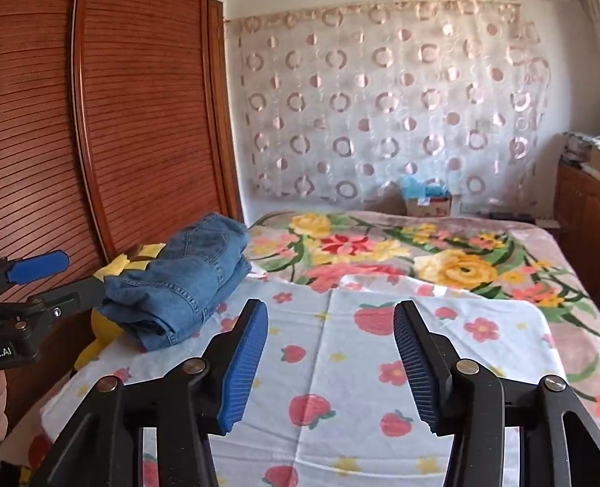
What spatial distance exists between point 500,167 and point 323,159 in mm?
1368

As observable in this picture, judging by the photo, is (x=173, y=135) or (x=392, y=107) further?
(x=392, y=107)

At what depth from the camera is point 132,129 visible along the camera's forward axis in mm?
887

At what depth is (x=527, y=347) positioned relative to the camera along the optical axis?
39.8 cm

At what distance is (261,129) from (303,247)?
1446mm

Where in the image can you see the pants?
(188,279)

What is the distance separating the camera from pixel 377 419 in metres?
0.354

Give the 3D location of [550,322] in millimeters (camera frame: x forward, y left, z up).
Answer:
(764, -806, -270)

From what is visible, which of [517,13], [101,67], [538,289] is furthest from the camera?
[517,13]

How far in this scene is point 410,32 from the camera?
1766 mm

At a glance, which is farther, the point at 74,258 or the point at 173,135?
the point at 173,135

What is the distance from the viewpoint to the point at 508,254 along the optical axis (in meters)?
1.158

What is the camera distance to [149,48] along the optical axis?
0.874 m

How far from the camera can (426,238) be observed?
1.370 metres

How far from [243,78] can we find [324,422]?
8.294 feet

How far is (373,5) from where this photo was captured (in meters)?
1.754

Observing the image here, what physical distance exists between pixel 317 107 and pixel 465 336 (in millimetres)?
2131

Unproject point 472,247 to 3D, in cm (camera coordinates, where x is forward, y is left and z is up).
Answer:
(124.9, -75.9, -2.0)
